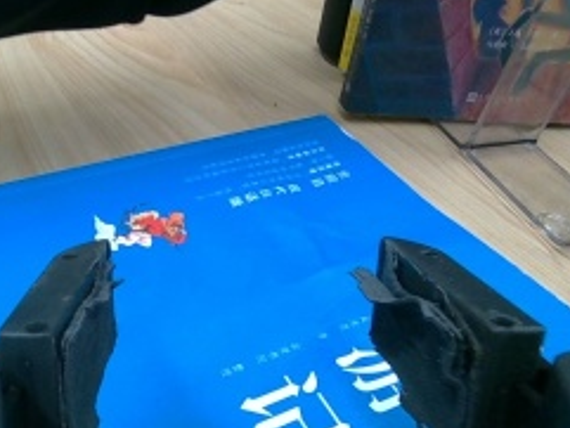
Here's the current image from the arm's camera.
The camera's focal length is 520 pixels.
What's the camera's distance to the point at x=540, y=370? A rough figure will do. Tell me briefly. 73 millimeters.
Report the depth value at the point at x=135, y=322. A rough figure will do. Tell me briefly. Depth: 155 millimeters.
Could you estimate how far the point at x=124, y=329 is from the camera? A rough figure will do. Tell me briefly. Maybe 153 millimeters.
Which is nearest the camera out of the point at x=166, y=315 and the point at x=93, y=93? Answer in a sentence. The closer one is the point at x=166, y=315.
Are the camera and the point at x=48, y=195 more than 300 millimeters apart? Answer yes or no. no
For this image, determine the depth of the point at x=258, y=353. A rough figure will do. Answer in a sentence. That's 154 millimeters.
